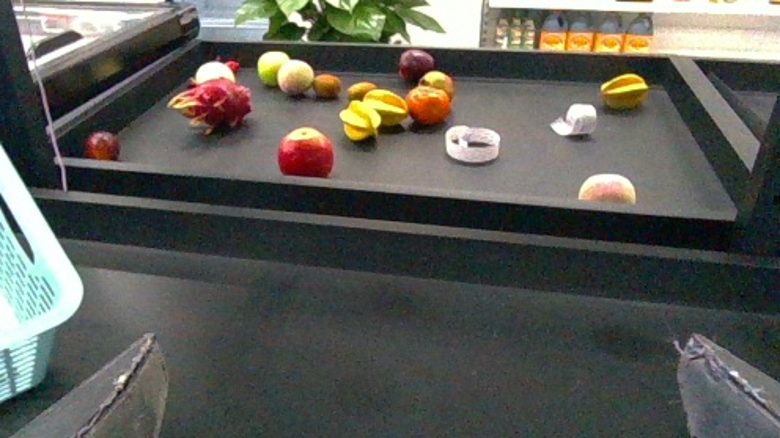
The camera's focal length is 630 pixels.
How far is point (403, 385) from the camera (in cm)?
67.2
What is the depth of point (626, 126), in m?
1.268
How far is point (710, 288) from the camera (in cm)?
75.0
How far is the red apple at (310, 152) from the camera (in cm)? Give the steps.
Real span ≈ 9.0 cm
Opposite edges: (279, 152), (332, 152)
Apparent span = 332 - 279 = 53 px
Depth = focal length × real span / apparent span = 630 × 9.0 / 53 = 107.0 cm
